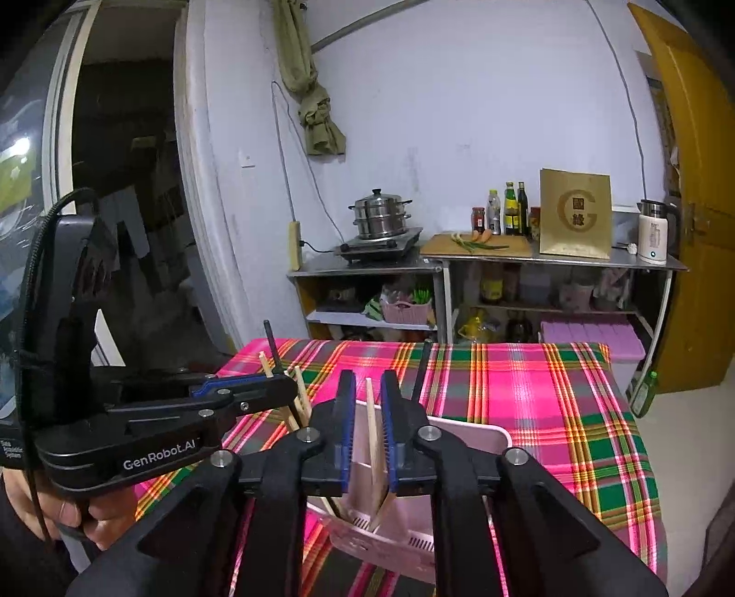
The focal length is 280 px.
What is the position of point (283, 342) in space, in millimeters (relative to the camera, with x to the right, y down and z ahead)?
(-194, 82, 649)

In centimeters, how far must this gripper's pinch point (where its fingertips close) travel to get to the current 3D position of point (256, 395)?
6.1

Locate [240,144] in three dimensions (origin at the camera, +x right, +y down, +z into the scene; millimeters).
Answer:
(-549, -717, 997)

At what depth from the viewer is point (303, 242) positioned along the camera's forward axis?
53.93 inches

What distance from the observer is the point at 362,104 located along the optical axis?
127.9 cm

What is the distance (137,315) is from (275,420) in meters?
2.846

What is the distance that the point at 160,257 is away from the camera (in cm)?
239.3

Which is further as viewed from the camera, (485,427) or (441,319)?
(441,319)

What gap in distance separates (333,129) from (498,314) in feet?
4.513

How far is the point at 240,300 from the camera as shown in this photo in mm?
1152

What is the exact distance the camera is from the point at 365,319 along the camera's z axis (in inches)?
52.67

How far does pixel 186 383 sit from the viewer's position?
0.141 m

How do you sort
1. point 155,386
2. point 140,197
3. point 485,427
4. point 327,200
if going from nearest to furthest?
point 155,386, point 485,427, point 327,200, point 140,197

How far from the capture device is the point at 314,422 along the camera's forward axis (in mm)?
88

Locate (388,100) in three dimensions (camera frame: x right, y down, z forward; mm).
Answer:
(124, -1118, 1217)

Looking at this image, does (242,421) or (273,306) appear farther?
(273,306)

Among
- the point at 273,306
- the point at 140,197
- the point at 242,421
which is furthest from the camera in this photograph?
the point at 140,197

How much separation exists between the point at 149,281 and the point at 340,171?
231.6 cm

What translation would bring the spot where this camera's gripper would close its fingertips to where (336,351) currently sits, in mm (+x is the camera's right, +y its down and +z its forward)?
(-61, 53, 450)

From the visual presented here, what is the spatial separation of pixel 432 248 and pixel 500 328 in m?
0.656

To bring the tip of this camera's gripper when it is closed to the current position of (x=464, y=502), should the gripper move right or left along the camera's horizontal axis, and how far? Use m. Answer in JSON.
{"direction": "right", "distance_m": 0.021}

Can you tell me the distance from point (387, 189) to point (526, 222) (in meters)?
0.755

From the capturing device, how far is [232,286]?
111.9cm

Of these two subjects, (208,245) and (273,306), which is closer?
(208,245)

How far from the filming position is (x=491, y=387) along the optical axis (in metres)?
0.402

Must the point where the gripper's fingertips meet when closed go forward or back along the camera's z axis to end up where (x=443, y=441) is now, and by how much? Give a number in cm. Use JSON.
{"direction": "back", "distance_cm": 5.5}

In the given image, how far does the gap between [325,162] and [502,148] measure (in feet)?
3.311
